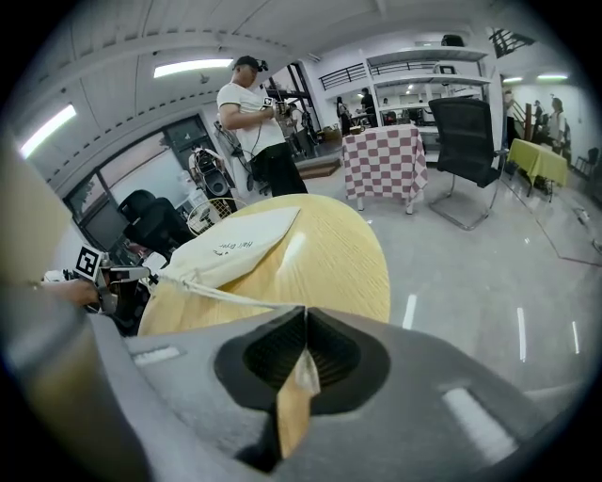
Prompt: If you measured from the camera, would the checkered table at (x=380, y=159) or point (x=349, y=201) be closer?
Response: The checkered table at (x=380, y=159).

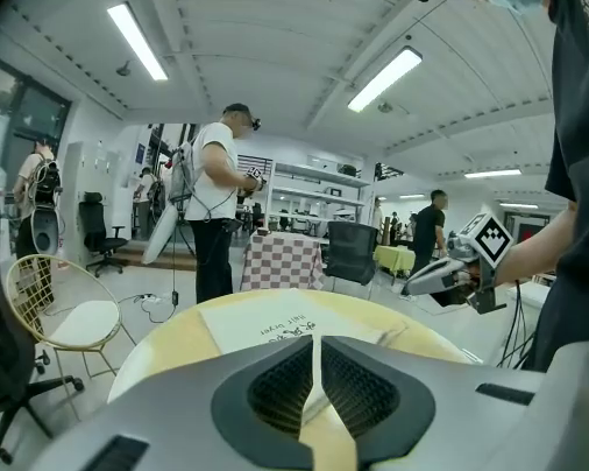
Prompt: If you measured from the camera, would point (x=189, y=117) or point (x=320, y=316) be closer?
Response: Point (x=320, y=316).

